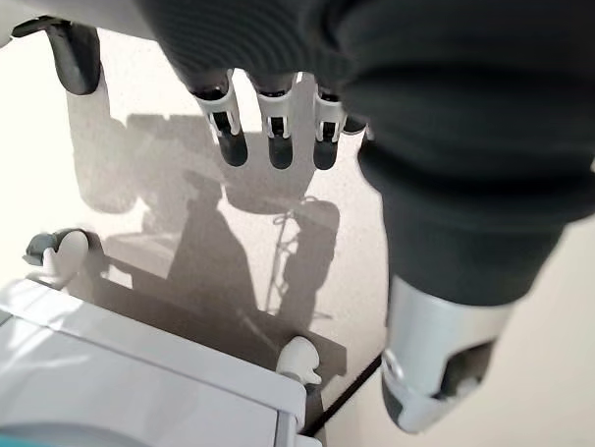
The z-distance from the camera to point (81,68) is 22 inches.
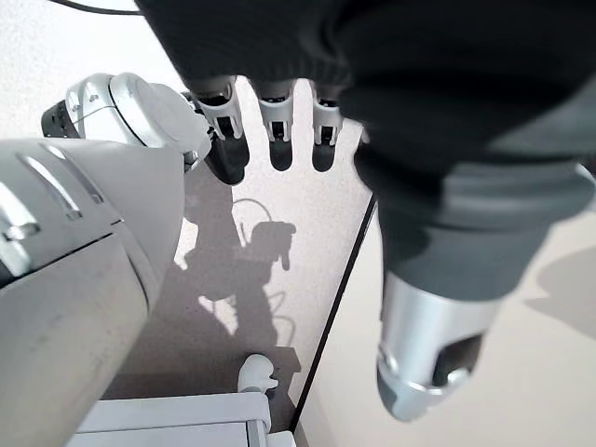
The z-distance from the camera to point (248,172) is 27 inches.
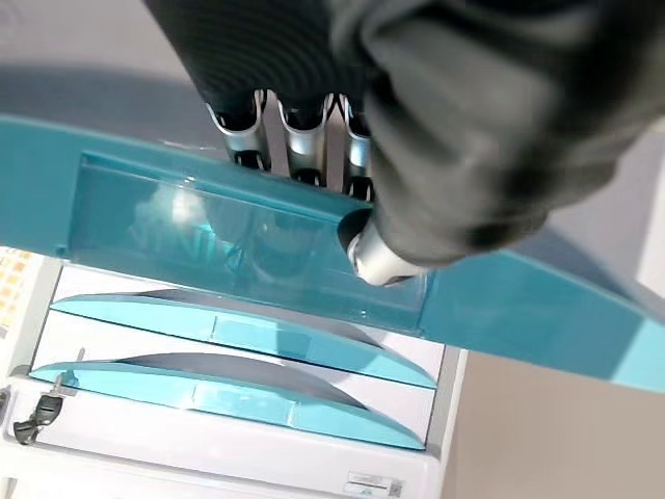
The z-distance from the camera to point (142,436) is 13 inches.
